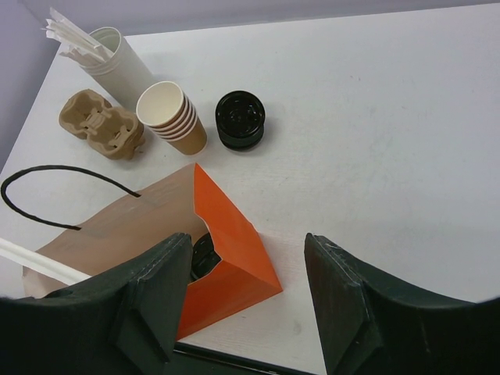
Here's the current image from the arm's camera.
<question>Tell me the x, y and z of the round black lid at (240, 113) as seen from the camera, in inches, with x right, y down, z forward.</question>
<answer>(-0.6, -5.2, 21.9)</answer>
